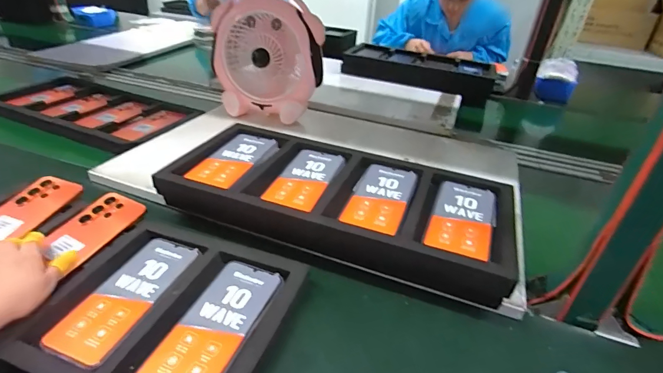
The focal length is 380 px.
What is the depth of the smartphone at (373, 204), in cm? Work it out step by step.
Edge pixels: (391, 167), (366, 228)
Physical size parallel to the image plane: about 9.5 cm
Apparent size = sqrt((391 - 366)^2 + (228 - 167)^2) = 66 px
Distance = focal length * physical size / apparent size = 380 * 9.5 / 66 = 54.7 cm
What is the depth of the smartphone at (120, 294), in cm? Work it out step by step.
Edge pixels: (64, 357), (178, 243)
Physical size parallel to the image plane: about 18.8 cm
Apparent size = sqrt((178 - 64)^2 + (357 - 243)^2) = 161 px
Distance = focal length * physical size / apparent size = 380 * 18.8 / 161 = 44.4 cm
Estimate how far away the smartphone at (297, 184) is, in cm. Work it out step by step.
Edge pixels: (260, 197), (344, 159)
Physical size parallel to the image plane: about 13.9 cm
Apparent size = sqrt((344 - 260)^2 + (197 - 159)^2) = 92 px
Distance = focal length * physical size / apparent size = 380 * 13.9 / 92 = 57.4 cm
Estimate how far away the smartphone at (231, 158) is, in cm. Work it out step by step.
Edge pixels: (184, 177), (277, 143)
Physical size parallel to the image plane: about 15.9 cm
Apparent size = sqrt((277 - 184)^2 + (177 - 143)^2) = 99 px
Distance = focal length * physical size / apparent size = 380 * 15.9 / 99 = 61.0 cm
